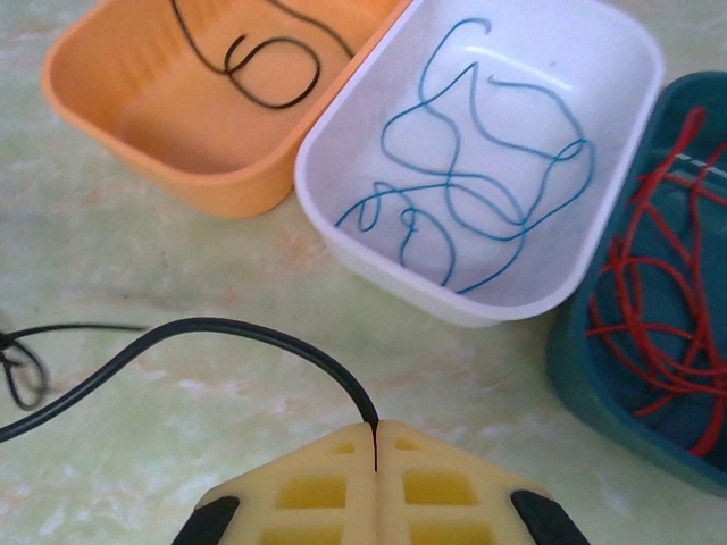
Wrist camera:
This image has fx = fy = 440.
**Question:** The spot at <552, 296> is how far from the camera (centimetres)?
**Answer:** 21.4

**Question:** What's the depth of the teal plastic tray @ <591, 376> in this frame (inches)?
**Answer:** 7.9

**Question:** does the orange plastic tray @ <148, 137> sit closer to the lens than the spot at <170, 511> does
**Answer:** no

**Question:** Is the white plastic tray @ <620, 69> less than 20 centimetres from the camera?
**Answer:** no

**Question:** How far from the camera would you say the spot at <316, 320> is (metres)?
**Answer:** 0.273

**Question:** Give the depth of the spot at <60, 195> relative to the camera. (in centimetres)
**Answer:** 29.8

